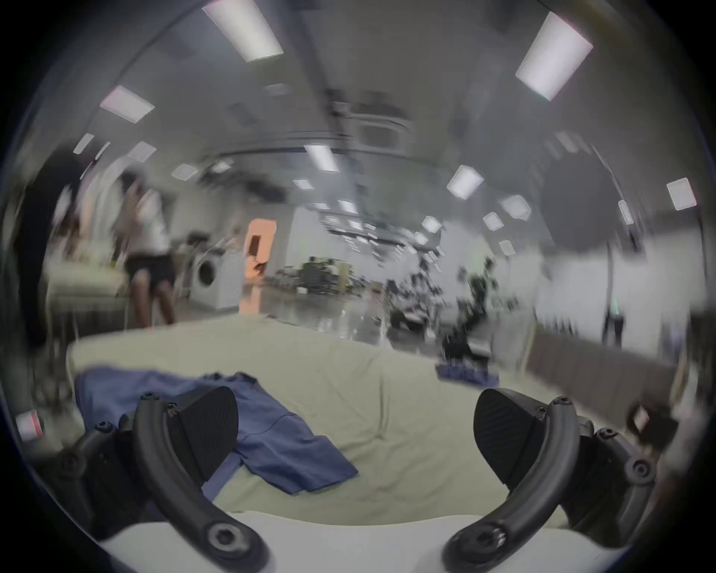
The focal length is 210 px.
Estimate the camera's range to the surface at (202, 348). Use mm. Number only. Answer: 541
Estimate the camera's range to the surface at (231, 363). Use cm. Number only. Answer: 55.3
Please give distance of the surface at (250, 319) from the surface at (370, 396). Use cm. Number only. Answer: 72.5
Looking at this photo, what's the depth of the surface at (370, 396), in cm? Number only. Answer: 69.9
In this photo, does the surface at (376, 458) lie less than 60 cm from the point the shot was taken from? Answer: Yes
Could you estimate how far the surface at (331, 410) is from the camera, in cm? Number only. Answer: 53.5
